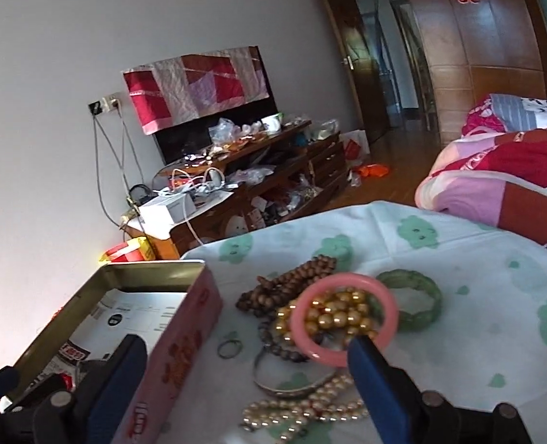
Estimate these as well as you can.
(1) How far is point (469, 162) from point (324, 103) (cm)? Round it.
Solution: 203 cm.
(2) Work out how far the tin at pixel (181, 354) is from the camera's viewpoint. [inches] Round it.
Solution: 8 in.
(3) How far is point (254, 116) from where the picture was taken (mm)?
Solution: 1714 mm.
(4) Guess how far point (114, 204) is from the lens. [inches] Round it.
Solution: 52 in.
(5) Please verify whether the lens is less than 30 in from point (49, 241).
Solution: No.
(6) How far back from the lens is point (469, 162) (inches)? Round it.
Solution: 25 in.
